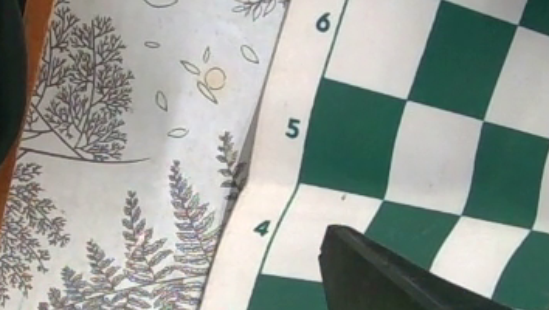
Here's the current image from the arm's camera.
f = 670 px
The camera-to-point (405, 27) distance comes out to 24.5 cm.
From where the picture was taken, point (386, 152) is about 25.4 cm away.
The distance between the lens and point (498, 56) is 26.7 cm.
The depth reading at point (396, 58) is 24.7 cm.
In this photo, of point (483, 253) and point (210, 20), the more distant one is point (483, 253).
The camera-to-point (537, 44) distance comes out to 27.4 cm.
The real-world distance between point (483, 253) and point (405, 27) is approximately 10.2 cm.
